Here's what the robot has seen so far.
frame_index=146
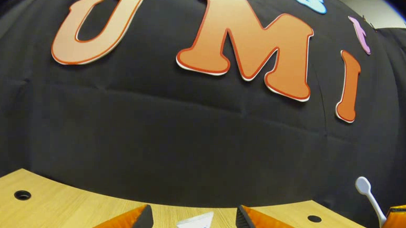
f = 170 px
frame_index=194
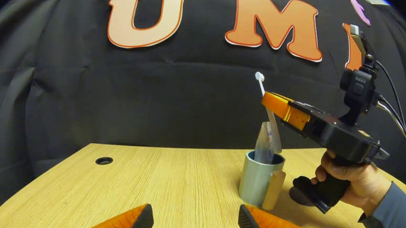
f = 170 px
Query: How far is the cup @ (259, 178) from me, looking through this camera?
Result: 0.285m from the camera.
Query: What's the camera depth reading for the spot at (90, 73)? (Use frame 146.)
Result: Roughly 0.340m.
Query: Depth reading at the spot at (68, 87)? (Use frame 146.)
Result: I'd estimate 0.331m.
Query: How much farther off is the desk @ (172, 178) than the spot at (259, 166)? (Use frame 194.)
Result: Looks like 0.091m.
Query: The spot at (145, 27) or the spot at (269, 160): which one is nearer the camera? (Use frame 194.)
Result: It's the spot at (269, 160).
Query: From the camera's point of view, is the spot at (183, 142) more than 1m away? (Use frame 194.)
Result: no
